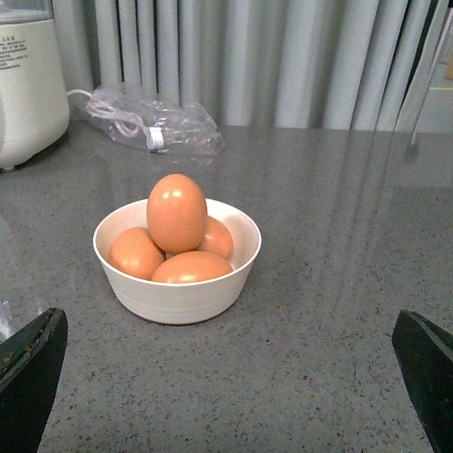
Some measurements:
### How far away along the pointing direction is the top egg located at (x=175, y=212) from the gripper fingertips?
About 161 millimetres, forward only.

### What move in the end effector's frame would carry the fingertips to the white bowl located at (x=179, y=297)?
Move 15 millimetres to the left, 87 millimetres down and 116 millimetres forward.

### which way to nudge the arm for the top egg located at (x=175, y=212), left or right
Hmm, left.

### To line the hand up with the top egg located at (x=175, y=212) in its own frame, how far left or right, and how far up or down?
The alignment correction needed for the top egg located at (x=175, y=212) in the end effector's frame is 19 millimetres to the left and 53 millimetres down.

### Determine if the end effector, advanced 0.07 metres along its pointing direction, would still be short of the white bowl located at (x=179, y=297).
Yes.

